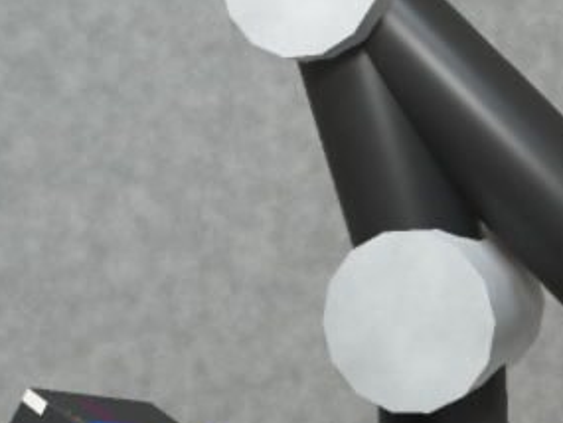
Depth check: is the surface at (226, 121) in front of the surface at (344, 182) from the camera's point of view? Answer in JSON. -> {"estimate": false}
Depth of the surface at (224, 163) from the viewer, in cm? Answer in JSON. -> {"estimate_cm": 297.2}
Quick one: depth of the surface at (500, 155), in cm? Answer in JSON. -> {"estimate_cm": 49.0}
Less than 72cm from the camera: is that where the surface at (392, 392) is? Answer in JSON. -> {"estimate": true}
